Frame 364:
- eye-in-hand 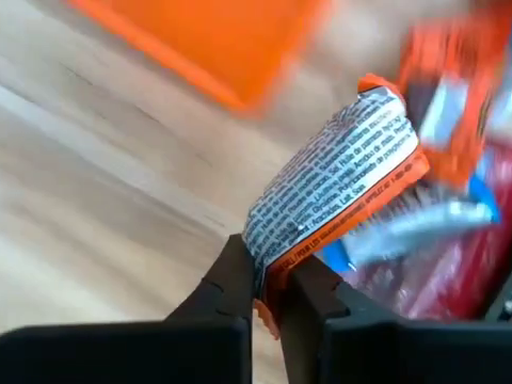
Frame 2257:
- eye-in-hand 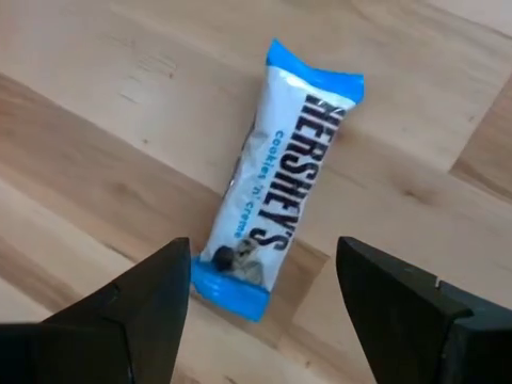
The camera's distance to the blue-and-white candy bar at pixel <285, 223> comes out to 11.6 cm.
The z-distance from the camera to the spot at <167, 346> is 8.0 cm.
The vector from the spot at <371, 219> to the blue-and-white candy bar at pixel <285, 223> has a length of 3.1 cm.
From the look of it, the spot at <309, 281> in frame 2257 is 13.0 cm from the camera.
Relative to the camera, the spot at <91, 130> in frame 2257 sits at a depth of 13.9 cm.
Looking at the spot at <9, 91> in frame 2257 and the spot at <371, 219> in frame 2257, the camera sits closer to the spot at <371, 219> in frame 2257.
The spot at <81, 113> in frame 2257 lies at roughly 13.9 cm from the camera.
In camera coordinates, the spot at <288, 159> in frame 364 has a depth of 20.6 cm.
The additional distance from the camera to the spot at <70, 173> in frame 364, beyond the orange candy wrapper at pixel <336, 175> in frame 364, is 11.3 cm.
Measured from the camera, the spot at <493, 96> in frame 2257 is 11.2 cm away.
